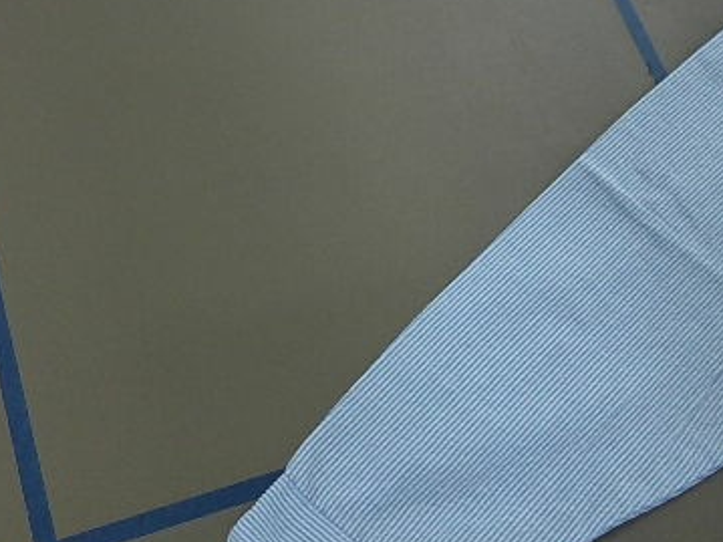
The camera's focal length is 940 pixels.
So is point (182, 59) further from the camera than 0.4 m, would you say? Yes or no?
yes
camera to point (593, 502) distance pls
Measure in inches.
18.5 in
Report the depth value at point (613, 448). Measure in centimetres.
48.4 cm
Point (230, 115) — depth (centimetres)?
51.5 cm
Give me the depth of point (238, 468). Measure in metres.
0.449 m
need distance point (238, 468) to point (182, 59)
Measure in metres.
0.231 m
